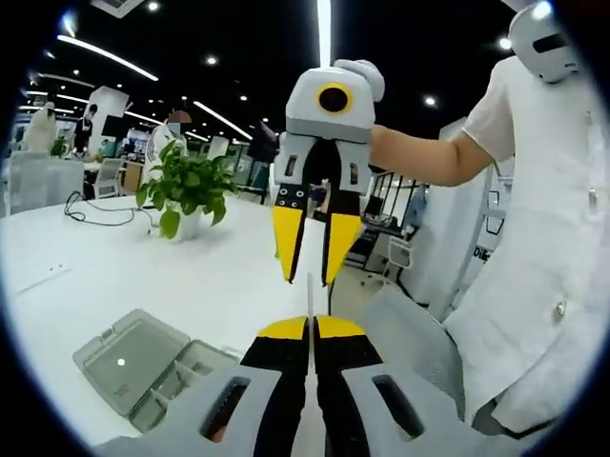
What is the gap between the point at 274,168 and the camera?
15.7cm

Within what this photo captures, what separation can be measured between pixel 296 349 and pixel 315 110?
0.164 meters

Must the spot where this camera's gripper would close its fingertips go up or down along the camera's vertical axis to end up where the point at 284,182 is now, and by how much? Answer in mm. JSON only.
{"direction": "up", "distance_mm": 93}

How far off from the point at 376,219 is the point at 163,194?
3213 millimetres

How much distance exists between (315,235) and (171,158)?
87.9 centimetres

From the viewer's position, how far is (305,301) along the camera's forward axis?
0.466 m

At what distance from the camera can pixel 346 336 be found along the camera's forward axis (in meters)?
0.081

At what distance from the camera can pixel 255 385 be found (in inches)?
1.92

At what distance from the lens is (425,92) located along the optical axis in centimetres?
209.7

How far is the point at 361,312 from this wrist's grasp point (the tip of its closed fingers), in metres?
0.249

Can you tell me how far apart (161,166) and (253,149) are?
4.884 feet

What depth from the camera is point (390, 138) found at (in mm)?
269

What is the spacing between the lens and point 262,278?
517 millimetres

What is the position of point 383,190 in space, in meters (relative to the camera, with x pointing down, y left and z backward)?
(-0.892, -1.818, -4.630)

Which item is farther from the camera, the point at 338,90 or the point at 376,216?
the point at 376,216

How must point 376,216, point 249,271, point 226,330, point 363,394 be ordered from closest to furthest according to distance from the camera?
point 363,394 → point 226,330 → point 249,271 → point 376,216

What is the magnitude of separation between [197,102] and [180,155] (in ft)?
15.506

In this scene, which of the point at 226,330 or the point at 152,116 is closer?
the point at 226,330

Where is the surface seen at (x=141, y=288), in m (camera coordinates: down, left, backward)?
(0.124, 0.336, -0.284)

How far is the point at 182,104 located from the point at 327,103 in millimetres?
5538

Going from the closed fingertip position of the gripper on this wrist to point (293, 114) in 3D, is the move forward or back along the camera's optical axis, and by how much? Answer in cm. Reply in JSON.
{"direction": "forward", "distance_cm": 3.5}

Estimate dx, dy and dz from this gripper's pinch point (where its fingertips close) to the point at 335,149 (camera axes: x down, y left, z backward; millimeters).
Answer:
(-129, -20, -58)

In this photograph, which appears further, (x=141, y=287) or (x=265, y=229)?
(x=265, y=229)

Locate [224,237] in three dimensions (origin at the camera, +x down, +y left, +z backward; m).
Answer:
(0.040, 0.328, -0.729)

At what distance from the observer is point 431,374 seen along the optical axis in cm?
14.8

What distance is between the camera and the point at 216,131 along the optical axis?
4781 millimetres

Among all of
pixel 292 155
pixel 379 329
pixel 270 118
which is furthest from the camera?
pixel 270 118
